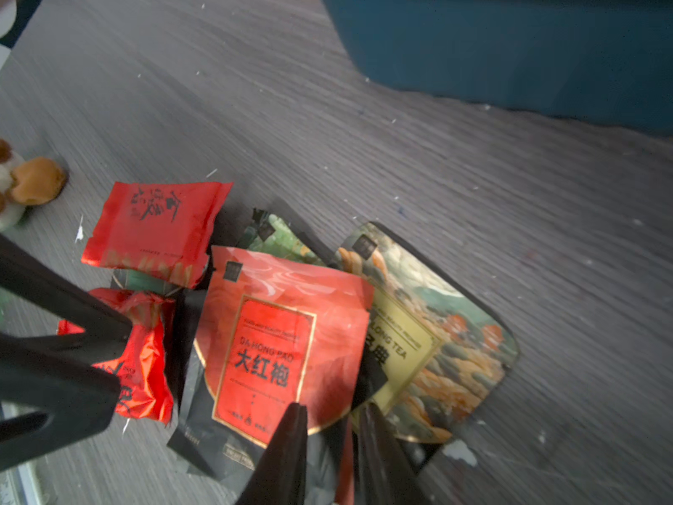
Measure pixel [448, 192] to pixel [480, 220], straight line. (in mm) Straight line: 17 mm.
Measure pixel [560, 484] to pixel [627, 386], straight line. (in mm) Straight line: 36 mm.
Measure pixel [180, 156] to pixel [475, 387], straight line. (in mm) Straight line: 203 mm.
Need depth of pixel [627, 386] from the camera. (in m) That's 0.087 m.
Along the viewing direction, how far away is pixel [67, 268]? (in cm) Looks like 21.2 cm.
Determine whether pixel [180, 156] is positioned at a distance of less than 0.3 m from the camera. yes
